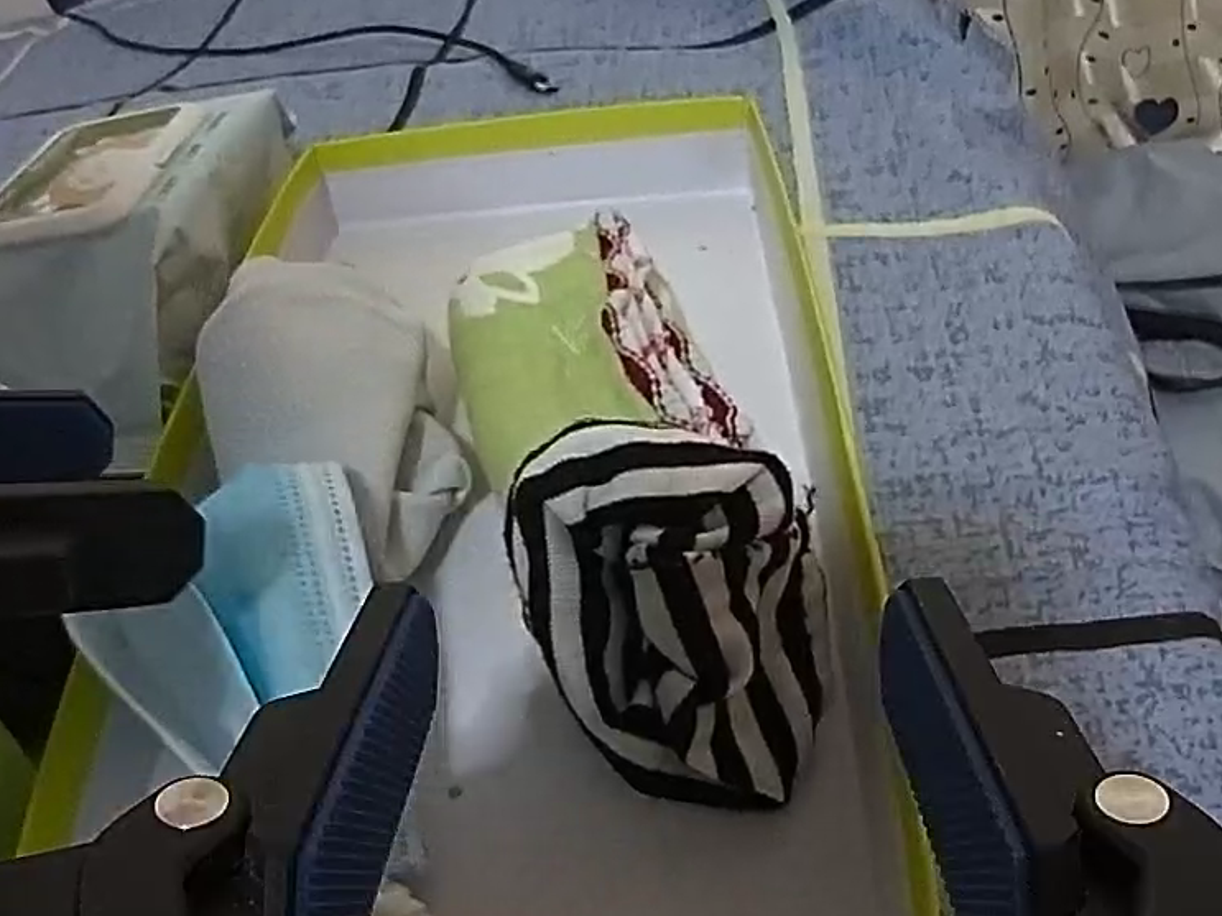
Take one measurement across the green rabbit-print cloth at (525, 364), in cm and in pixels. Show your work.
Actual size ≈ 3.6 cm
Edge pixels: (458, 388), (605, 336)
Apparent size = √((605 - 458)² + (388 - 336)²) = 156 px
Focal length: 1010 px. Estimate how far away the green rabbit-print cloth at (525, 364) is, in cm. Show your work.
Distance = focal length · actual size / apparent size = 1010 · 3.6 / 156 = 23.3 cm
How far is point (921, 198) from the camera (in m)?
0.323
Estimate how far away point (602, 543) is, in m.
0.159
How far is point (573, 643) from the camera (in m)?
0.165
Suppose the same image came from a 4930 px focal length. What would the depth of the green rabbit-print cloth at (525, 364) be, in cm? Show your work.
Distance = focal length · actual size / apparent size = 4930 · 3.6 / 156 = 113.8 cm
